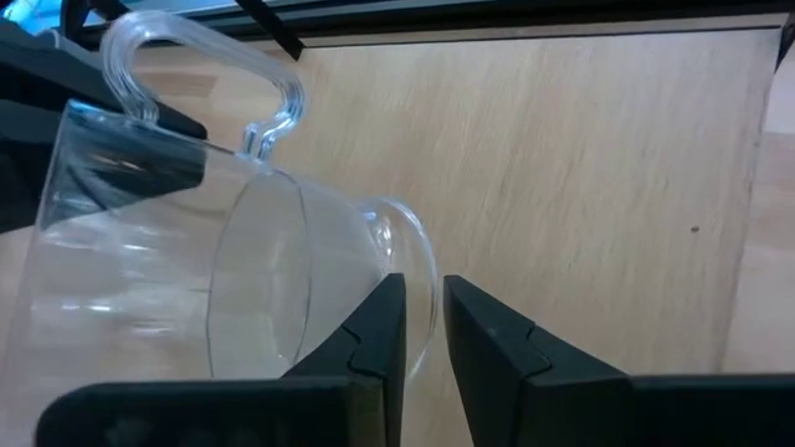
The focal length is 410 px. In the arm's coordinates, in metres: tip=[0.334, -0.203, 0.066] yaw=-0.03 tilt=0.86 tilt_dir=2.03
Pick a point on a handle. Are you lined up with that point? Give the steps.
Handle: pixel (142, 26)
Spot straight below the gripper: (473, 309)
Offset right in the picture ~ -0.044 m
Offset up in the picture ~ 0.055 m
Picture right, in the arm's axes = (cos(yaw), sin(yaw)) = (cos(-0.03), sin(-0.03)) = (1.000, -0.030)
Picture up, in the arm's axes = (-sin(yaw), cos(yaw)) = (0.030, 1.000)
Move = offset right * picture right + offset up * picture up = -0.044 * (1.000, -0.030) + 0.055 * (0.030, 1.000) = (-0.042, 0.056) m
Goal = tip + move = (0.334, -0.203) + (-0.042, 0.056) = (0.292, -0.147) m
Distance to move = sqrt((-0.042)**2 + 0.056**2) = 0.070 m
Lined up (within 0.02 m)? 0.070 >= 0.02, so no
